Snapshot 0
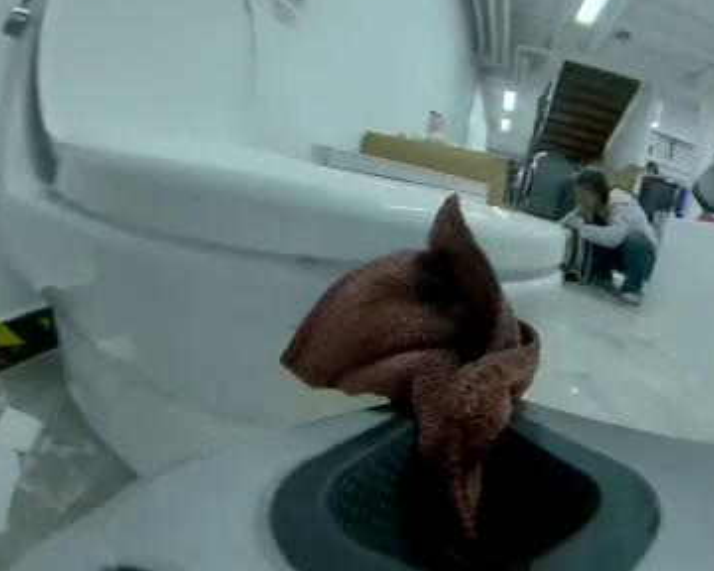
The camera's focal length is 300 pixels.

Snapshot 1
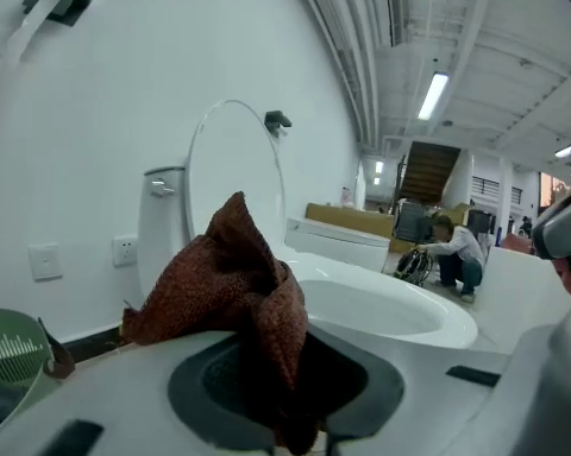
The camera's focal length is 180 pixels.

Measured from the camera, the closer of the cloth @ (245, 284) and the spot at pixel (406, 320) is the cloth @ (245, 284).
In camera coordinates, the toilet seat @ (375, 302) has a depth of 1.3 ft.
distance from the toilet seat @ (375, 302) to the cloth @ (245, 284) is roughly 1.4 ft
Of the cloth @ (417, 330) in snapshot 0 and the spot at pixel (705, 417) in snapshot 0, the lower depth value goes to the cloth @ (417, 330) in snapshot 0.
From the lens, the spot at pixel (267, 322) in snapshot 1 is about 0.2 ft away.
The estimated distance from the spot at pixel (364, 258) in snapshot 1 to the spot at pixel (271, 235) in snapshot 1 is 2.4 ft.
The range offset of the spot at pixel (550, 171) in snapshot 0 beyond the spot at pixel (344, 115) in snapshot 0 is 6.2 ft.
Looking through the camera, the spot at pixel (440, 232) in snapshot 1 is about 10.0 ft away.
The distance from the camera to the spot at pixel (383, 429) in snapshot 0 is 0.3 ft.
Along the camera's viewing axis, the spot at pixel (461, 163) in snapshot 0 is 4.6 ft out.
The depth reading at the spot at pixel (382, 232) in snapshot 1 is 4.9 ft.
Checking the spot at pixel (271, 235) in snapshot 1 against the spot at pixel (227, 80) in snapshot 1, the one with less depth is the spot at pixel (271, 235) in snapshot 1.
